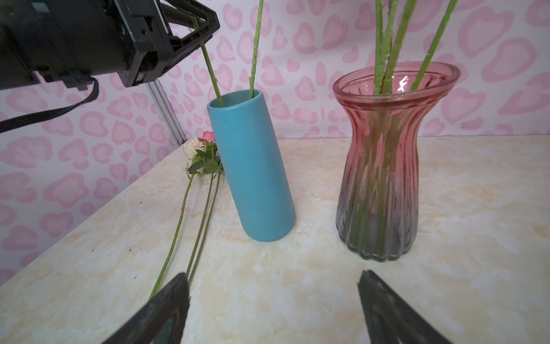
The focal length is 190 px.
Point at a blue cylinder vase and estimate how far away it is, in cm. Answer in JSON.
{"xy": [243, 130], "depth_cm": 22.4}
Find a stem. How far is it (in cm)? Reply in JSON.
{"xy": [169, 257], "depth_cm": 34.0}
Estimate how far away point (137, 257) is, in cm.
36.2
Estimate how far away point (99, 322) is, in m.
0.28
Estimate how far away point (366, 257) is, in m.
0.26
